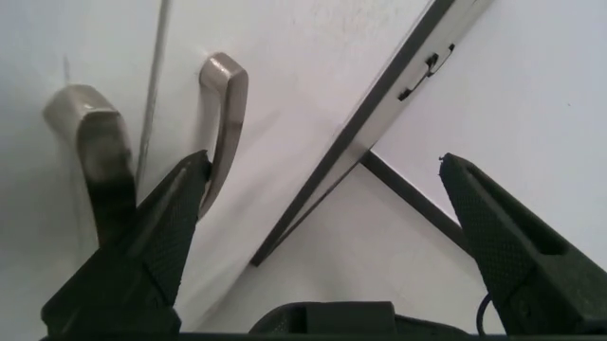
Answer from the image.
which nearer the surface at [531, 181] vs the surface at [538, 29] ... The surface at [538, 29].
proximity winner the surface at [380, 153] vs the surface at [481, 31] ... The surface at [481, 31].
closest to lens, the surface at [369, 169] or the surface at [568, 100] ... The surface at [568, 100].
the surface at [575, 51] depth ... 79.8 cm.
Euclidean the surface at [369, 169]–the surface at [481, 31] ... 58.4 cm.
